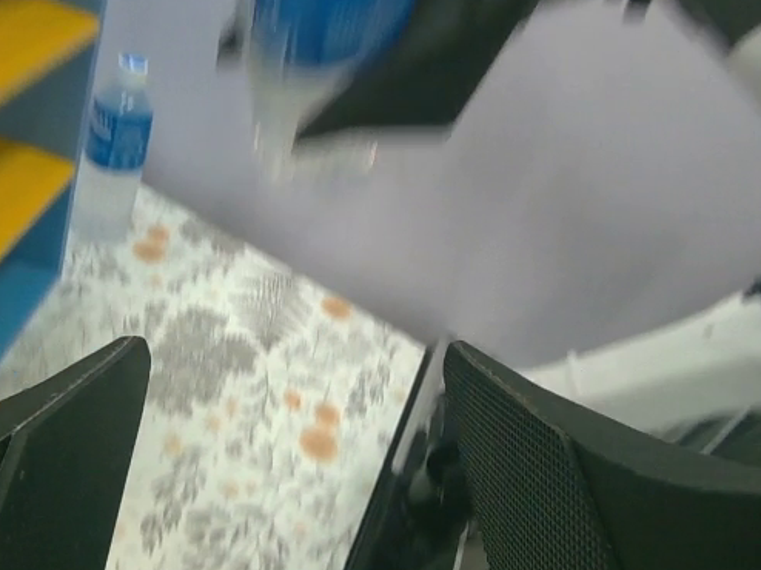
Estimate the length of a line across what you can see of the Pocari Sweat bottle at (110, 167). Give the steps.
True size ≈ 21.3 cm
Opposite edges: (97, 239), (133, 54)
Size in the image = √((133 − 97)² + (239 − 54)²) = 188 px
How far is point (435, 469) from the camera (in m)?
0.50
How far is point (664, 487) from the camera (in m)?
0.06
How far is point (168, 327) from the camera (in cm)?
63.3
